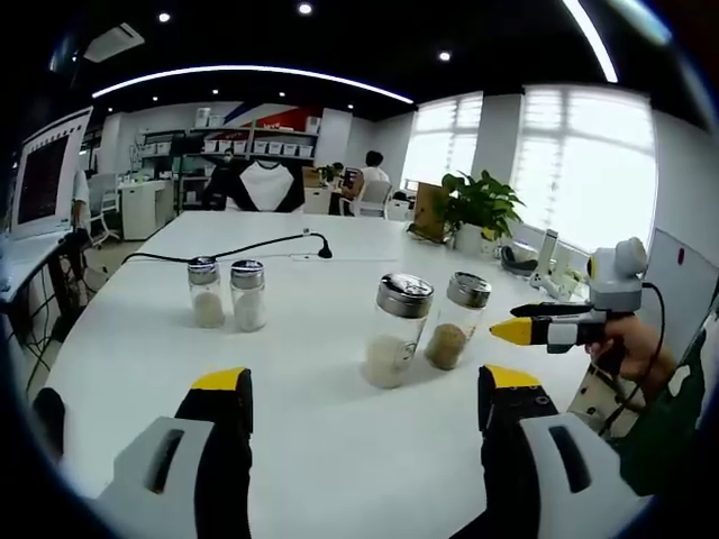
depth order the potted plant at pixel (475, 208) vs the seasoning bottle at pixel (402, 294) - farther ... potted plant
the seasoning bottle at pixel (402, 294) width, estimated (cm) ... 5
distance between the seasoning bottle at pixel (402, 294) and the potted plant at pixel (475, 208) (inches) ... 32
